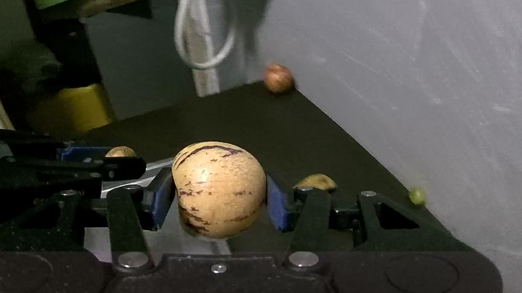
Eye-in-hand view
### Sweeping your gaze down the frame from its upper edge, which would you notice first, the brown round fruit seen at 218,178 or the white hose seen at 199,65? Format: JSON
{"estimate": "the white hose"}

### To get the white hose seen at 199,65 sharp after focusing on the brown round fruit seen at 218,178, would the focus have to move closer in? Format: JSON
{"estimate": "no"}

